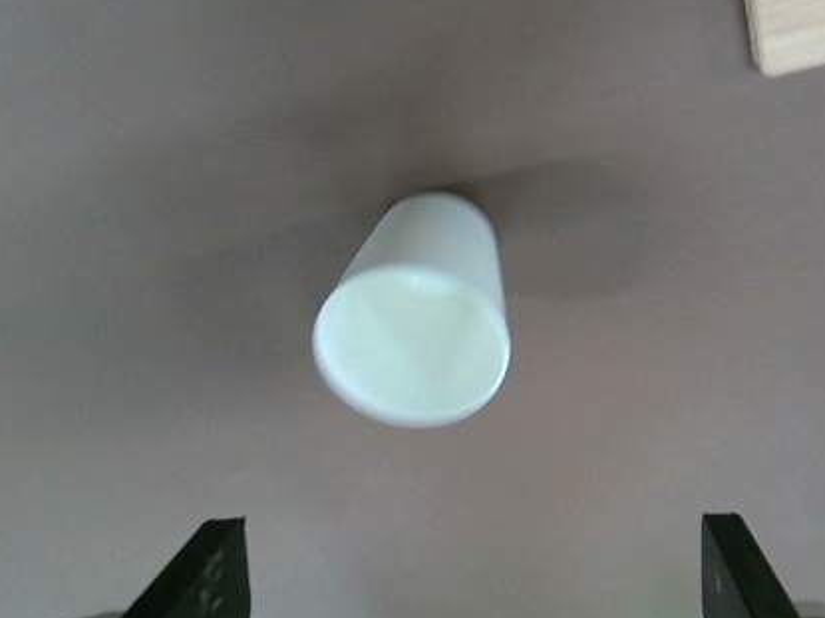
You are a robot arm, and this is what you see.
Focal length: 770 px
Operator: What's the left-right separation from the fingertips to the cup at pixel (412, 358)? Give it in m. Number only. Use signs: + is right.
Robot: -0.035
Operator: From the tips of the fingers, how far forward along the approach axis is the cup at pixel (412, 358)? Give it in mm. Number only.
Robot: 160
